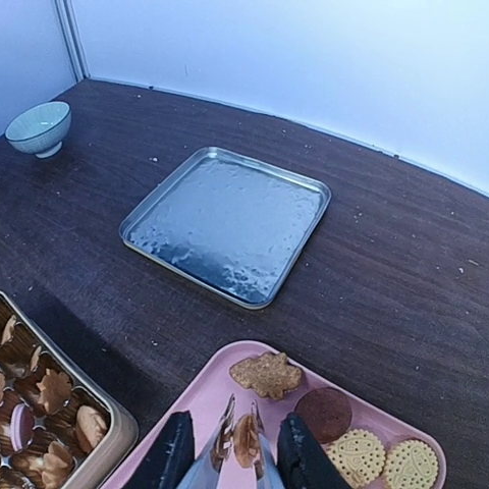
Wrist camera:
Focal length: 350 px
**Question:** Could you work out the 3D offset from the gripper's fingertips to the tan cookie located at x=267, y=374? Three numbers please, in cm, along the camera axes: x right, y down, z forward.
**Answer:** (2.7, 4.9, 16.5)

